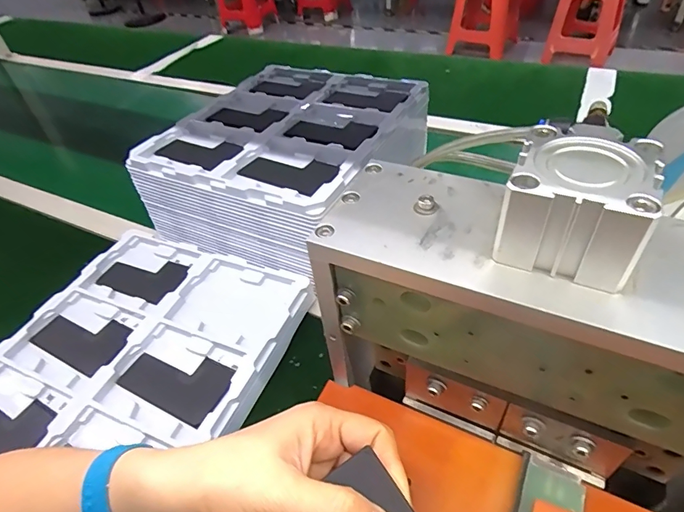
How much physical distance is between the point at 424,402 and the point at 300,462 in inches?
4.10

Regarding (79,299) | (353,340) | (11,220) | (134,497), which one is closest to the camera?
(134,497)

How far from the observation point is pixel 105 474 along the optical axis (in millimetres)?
231

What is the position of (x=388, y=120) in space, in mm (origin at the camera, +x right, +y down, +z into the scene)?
(58, -170, 541)

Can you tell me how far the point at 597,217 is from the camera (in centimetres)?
16.0

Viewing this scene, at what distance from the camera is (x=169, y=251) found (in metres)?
0.555

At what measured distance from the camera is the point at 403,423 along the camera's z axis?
0.280 meters

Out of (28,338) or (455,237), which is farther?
(28,338)

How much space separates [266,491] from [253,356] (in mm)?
235

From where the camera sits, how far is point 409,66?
1.009 m

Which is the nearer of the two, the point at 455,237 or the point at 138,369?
the point at 455,237

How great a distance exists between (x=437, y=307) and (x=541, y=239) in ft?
0.189

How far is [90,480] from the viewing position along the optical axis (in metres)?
0.232

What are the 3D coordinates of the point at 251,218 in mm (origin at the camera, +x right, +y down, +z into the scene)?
(-101, -42, 483)

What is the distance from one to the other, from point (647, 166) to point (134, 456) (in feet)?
0.923

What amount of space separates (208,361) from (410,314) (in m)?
0.281

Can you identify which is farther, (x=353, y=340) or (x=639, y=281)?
(x=353, y=340)

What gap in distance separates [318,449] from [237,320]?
0.254 metres

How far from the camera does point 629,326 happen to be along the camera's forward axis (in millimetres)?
165

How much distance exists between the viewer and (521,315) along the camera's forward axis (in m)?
0.183

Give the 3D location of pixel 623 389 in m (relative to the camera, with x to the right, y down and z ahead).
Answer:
(0.123, 0.058, 0.190)

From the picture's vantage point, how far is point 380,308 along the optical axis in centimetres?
23.4

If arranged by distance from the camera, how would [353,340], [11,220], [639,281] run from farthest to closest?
[11,220], [353,340], [639,281]
